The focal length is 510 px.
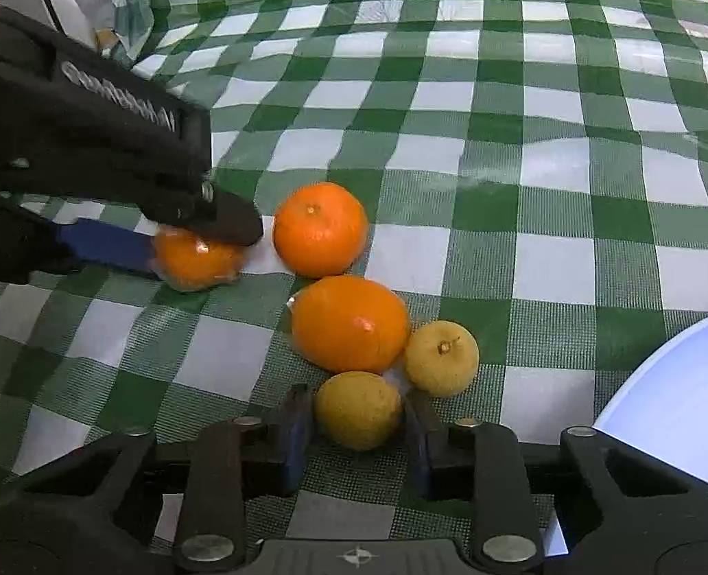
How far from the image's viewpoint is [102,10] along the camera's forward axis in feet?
1.178

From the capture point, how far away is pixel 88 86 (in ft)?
0.317

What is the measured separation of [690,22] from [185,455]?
1.372 feet

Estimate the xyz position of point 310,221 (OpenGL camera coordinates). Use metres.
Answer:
(-0.017, 0.026, -0.200)

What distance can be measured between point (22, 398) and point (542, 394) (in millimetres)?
218

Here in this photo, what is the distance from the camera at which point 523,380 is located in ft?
0.574

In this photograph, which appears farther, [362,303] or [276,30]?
[276,30]

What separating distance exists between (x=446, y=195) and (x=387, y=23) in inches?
7.62

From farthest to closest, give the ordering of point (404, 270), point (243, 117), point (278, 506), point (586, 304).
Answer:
1. point (243, 117)
2. point (404, 270)
3. point (586, 304)
4. point (278, 506)

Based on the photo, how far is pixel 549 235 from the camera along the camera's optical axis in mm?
205

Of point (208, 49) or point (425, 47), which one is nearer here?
point (425, 47)

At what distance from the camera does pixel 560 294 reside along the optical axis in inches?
7.47

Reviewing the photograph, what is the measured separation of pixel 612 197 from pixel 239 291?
0.560ft

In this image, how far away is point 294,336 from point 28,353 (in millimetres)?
136

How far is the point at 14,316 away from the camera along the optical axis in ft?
0.727

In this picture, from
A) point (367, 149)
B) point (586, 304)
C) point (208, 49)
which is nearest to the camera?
point (586, 304)

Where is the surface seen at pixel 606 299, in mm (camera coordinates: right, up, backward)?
(98, -5, -183)

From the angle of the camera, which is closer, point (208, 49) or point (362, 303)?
point (362, 303)

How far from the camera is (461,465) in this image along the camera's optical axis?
93 mm

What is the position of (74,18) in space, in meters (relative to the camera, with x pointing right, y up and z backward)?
(-0.227, 0.217, -0.329)

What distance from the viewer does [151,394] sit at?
19.0 centimetres

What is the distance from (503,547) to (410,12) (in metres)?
0.375

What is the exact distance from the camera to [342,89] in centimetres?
29.5
